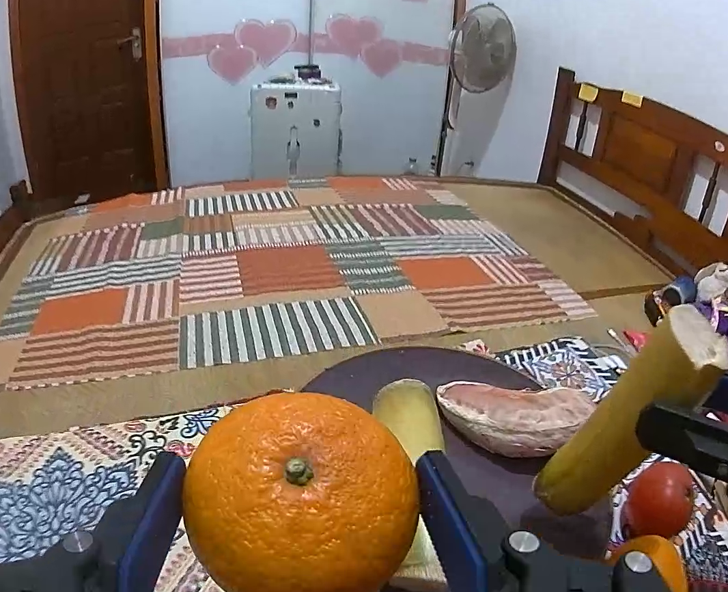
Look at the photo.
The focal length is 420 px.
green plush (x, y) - Not in frame.
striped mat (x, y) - x=275, y=279
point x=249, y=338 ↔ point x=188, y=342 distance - 9.1 cm.
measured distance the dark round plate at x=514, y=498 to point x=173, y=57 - 201.8 cm.
